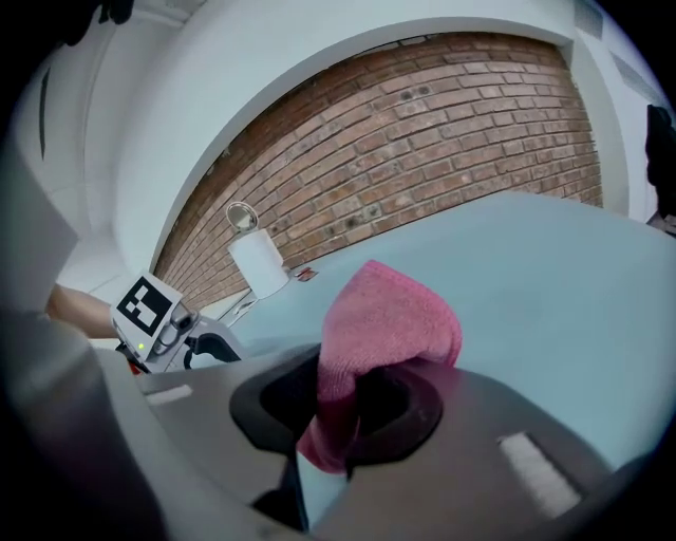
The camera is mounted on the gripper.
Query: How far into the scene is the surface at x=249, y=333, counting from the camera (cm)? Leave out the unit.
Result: 33.4
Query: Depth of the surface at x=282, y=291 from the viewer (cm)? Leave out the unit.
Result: 51.0
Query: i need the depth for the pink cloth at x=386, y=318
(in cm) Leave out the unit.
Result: 8.5
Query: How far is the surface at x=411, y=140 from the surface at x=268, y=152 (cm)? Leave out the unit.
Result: 56.2
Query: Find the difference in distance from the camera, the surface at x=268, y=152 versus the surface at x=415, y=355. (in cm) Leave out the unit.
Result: 48.8
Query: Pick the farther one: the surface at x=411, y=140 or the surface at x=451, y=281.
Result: surface at x=411, y=140
